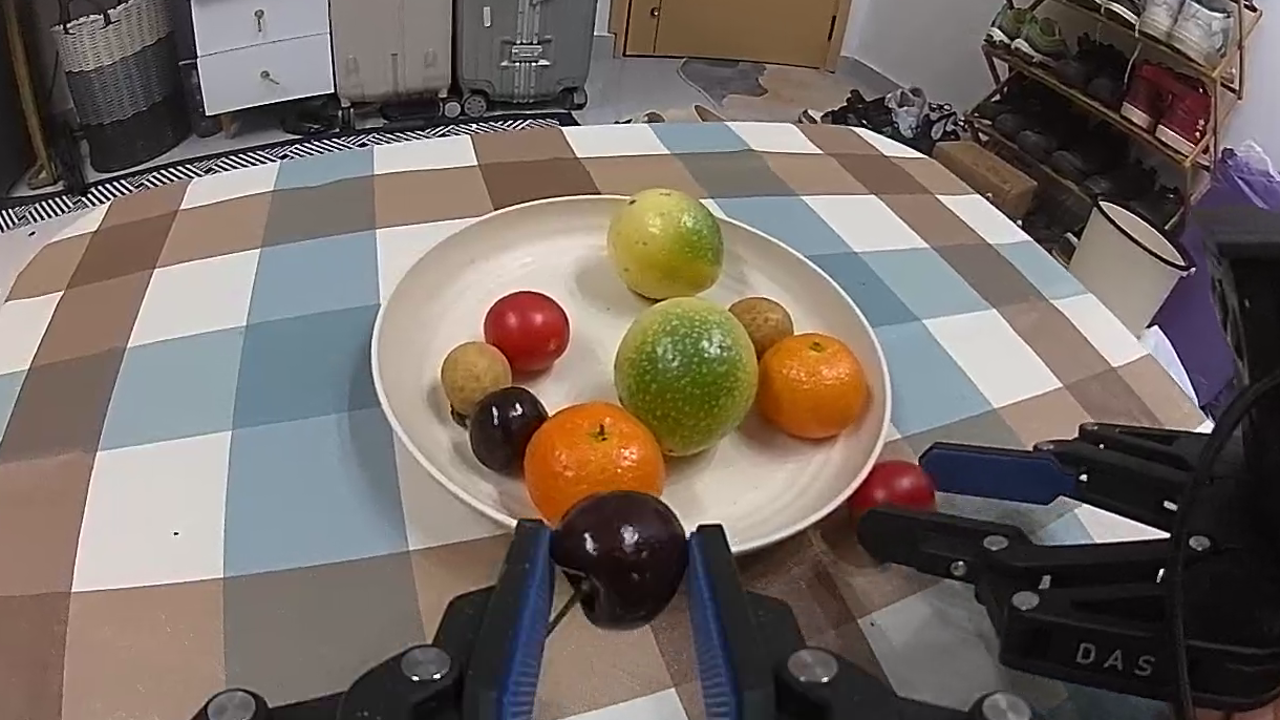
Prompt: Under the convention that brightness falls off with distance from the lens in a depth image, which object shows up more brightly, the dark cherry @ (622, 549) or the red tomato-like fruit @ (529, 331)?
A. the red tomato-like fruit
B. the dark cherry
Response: B

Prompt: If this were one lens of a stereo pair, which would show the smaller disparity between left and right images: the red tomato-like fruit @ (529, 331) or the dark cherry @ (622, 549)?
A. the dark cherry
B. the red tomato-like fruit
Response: B

